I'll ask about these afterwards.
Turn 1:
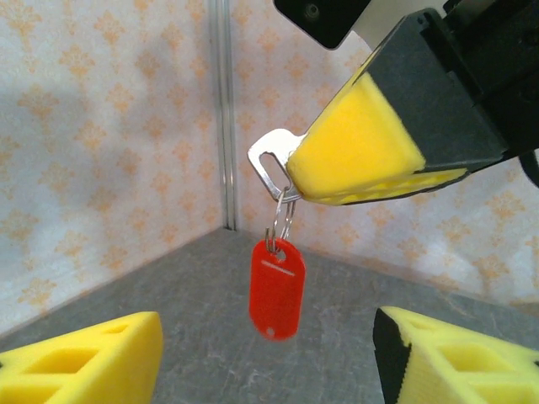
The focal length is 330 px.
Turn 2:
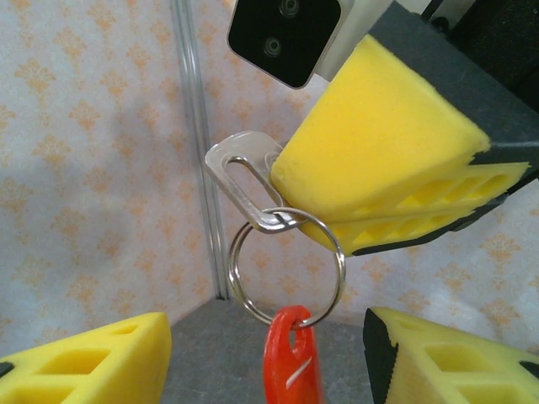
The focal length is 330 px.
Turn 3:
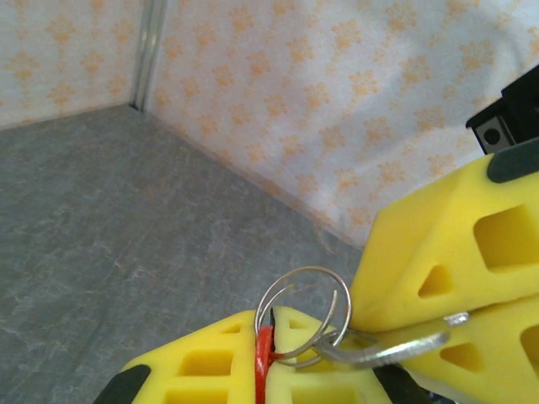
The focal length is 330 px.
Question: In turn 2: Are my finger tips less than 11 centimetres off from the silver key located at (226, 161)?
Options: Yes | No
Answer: Yes

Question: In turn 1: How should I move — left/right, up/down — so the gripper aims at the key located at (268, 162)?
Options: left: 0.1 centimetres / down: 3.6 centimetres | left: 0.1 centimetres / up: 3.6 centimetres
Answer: left: 0.1 centimetres / up: 3.6 centimetres

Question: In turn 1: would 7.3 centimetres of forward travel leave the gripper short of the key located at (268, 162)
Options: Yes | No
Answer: No

